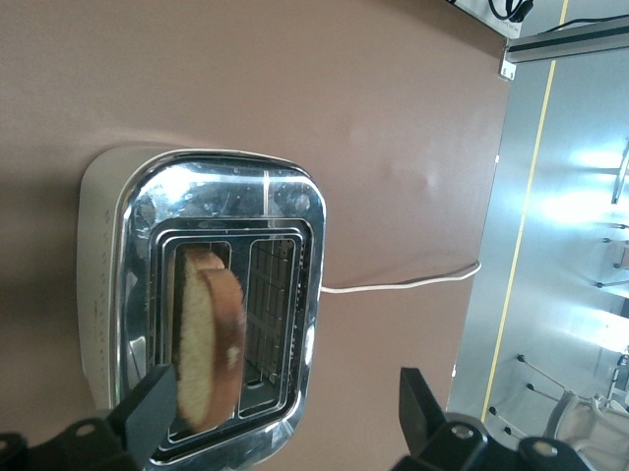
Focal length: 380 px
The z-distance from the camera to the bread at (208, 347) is 0.22 m.
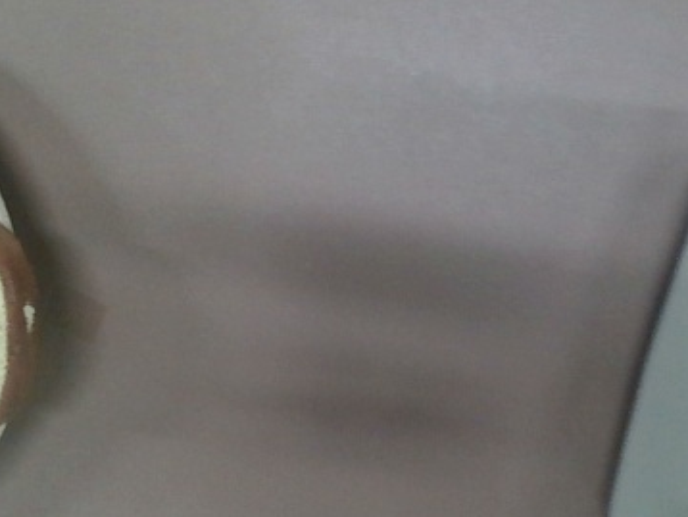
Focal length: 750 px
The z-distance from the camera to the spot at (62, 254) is 0.41 m.
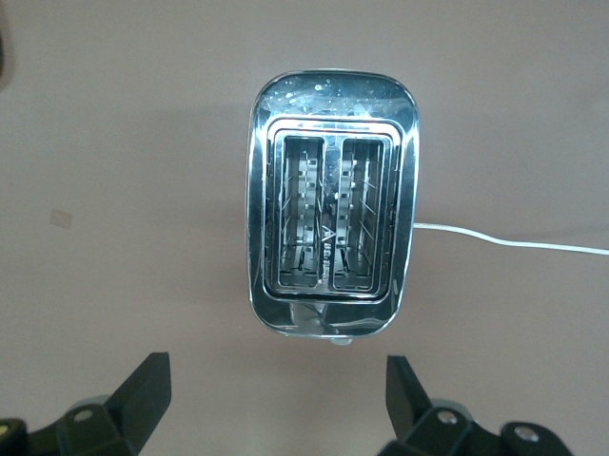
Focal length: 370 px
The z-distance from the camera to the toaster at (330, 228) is 0.34 m.
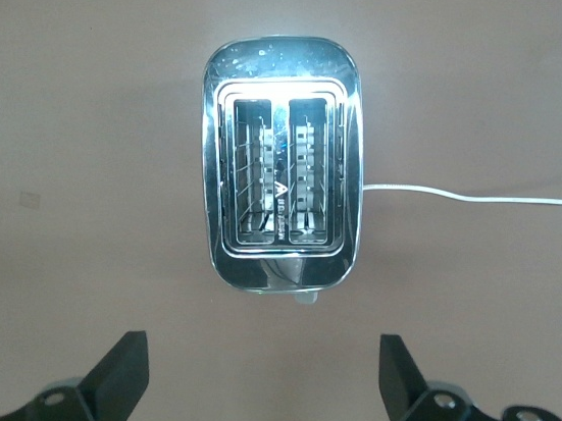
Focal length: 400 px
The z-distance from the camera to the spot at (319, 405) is 0.63 m.
